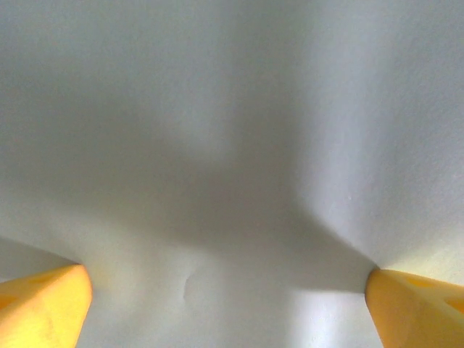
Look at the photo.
Robot, how far up or down in your own frame do you need to shift to line up with the paper located at (232, 144)? [metres] Answer in a sentence.
=> Moving 0.049 m up aligns it.
